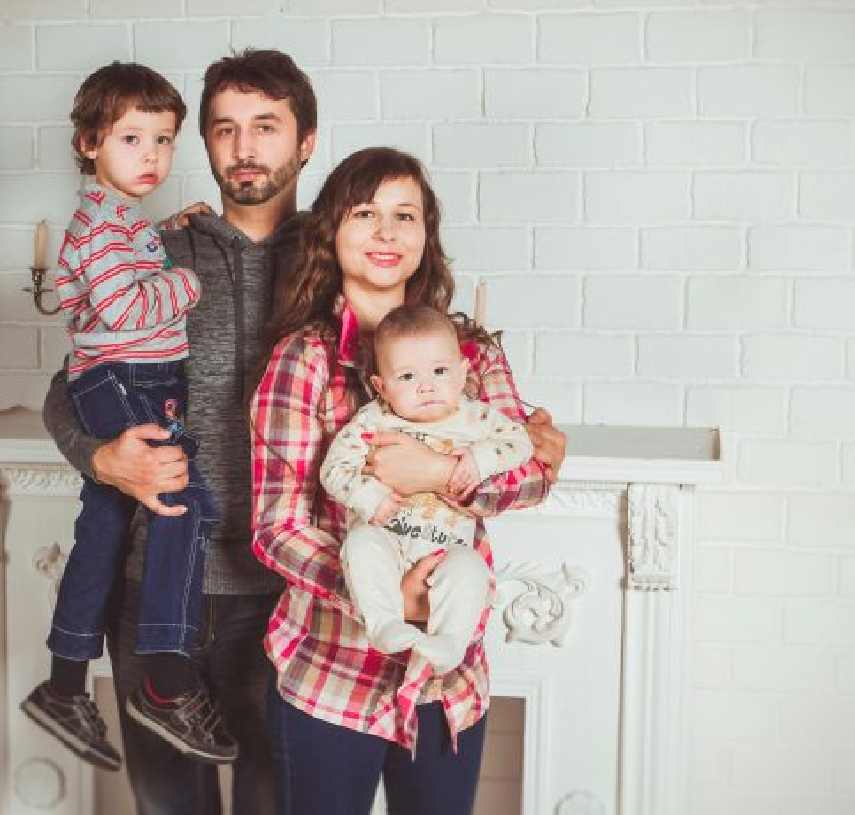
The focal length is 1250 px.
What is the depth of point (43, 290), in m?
2.262
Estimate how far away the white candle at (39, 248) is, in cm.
222.5
